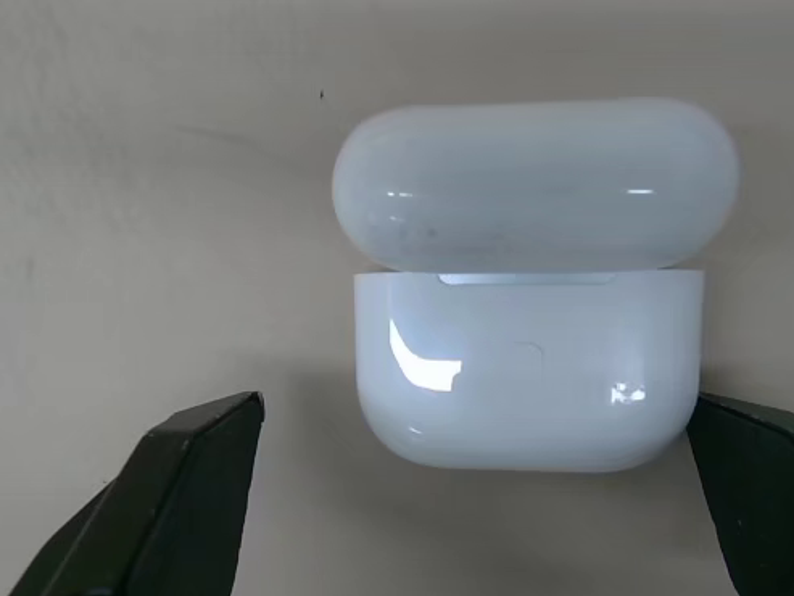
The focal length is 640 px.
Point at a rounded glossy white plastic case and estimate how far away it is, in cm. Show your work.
Location: (535, 347)
Opposite edges: (535, 105), (535, 467)
Span in the image = 467 - 105 = 362 px
Physical span ≈ 4.7 cm
Depth = focal length · physical span / span in the image = 640 · 4.7 / 362 = 8.3 cm
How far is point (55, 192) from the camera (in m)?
0.109
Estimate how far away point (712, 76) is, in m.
0.090
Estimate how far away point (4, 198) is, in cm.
11.0
